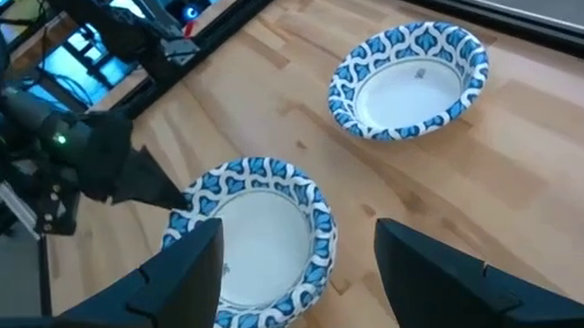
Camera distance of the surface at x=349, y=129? 0.446 m
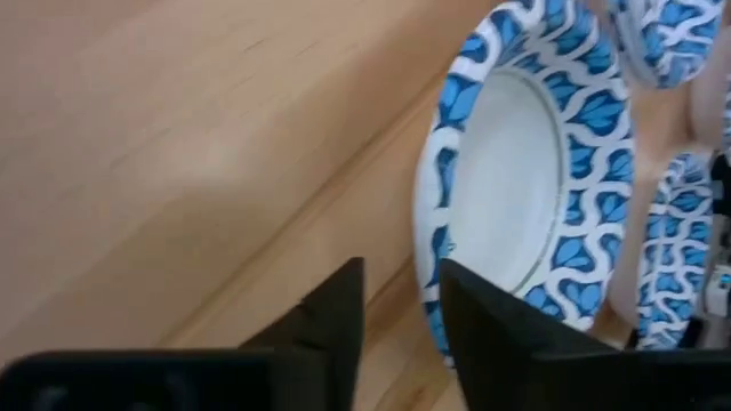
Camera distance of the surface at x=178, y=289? 0.124 m
